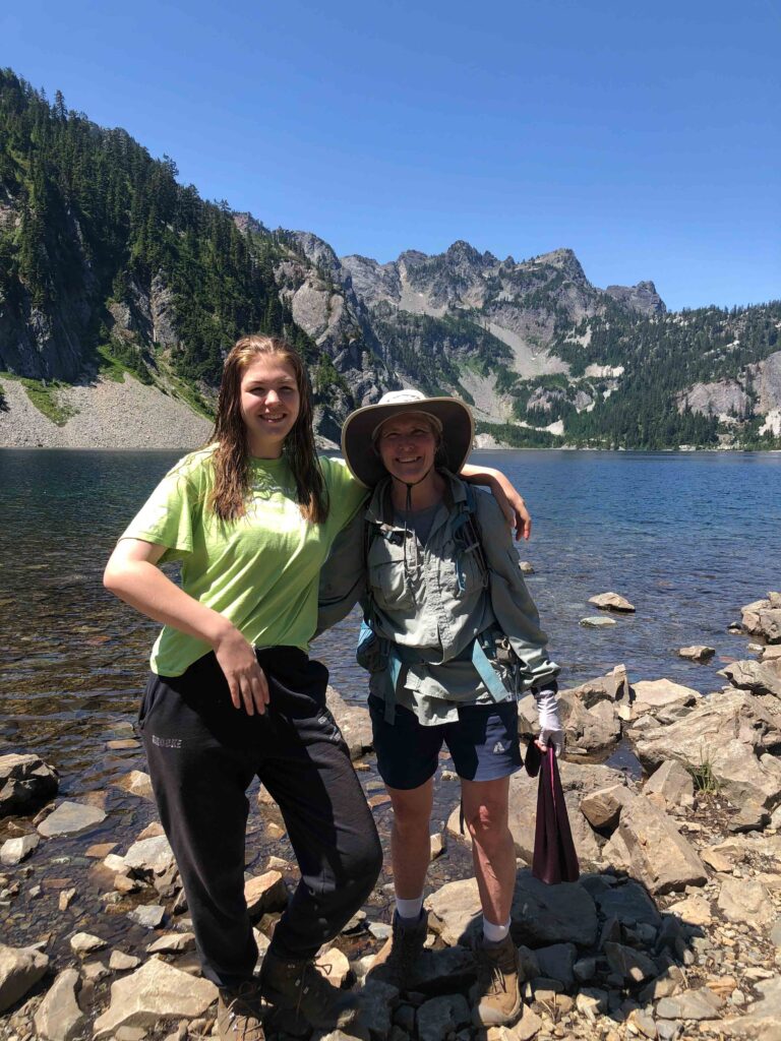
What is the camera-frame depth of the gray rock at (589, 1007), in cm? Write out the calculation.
Edge pixels: (593, 988), (593, 1022)
Actual span across the line of sight ~ 19.6 cm
Apparent span = 1022 - 988 = 34 px
Focal length ~ 650 px
Depth = focal length * actual span / apparent span = 650 * 19.6 / 34 = 374.7 cm
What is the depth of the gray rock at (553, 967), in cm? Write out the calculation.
Edge pixels: (563, 944), (564, 990)
Actual span across the line of sight ~ 29.1 cm
Apparent span = sqrt((564 - 563)**2 + (990 - 944)**2) = 46 px
Depth = focal length * actual span / apparent span = 650 * 29.1 / 46 = 411.2 cm
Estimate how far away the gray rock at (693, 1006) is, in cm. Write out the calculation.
Edge pixels: (656, 1004), (723, 1004)
Actual span across the line of sight ~ 37.8 cm
Apparent span = 723 - 656 = 67 px
Depth = focal length * actual span / apparent span = 650 * 37.8 / 67 = 366.7 cm
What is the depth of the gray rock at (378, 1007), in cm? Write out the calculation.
Edge pixels: (381, 982), (368, 1040)
Actual span across the line of sight ~ 34.0 cm
Apparent span = sqrt((381 - 368)**2 + (1040 - 982)**2) = 59 px
Depth = focal length * actual span / apparent span = 650 * 34.0 / 59 = 374.6 cm
